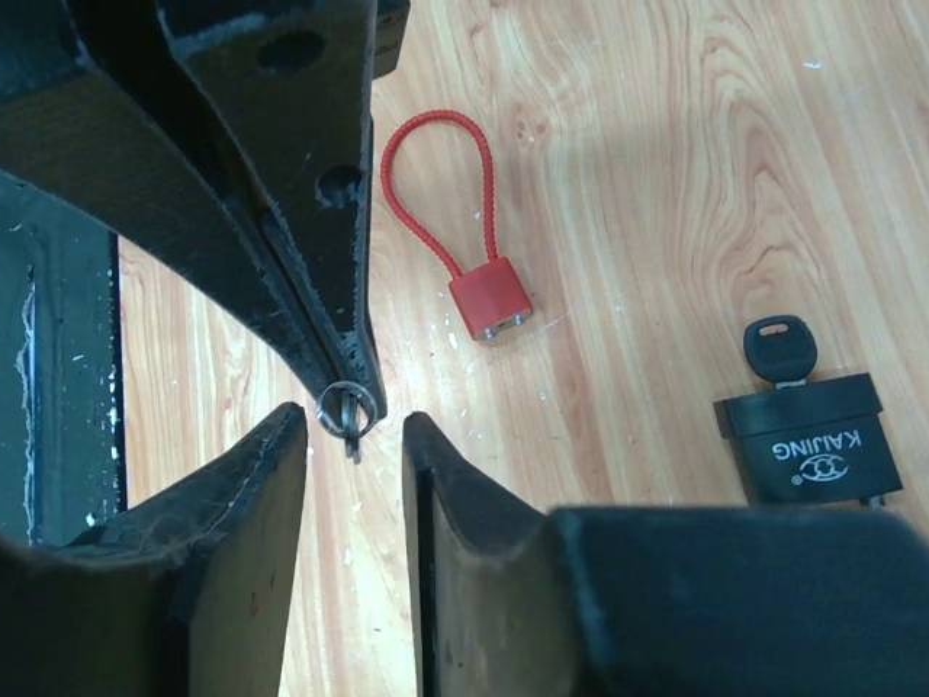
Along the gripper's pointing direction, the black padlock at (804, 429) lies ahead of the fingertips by 2.0 inches.
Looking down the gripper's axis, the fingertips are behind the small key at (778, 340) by 3.5 inches.
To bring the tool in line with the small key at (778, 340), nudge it right.
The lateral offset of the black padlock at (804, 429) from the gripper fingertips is 7.0 inches to the right.
